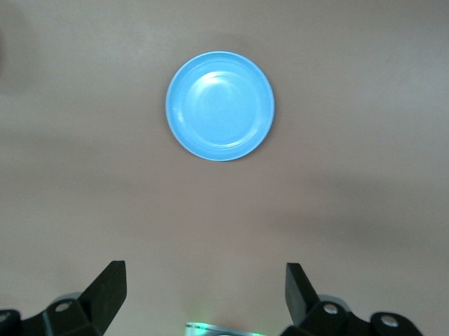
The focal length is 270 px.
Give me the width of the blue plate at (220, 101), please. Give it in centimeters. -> 20.1 centimeters
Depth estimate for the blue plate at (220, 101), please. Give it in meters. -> Roughly 0.517 meters.
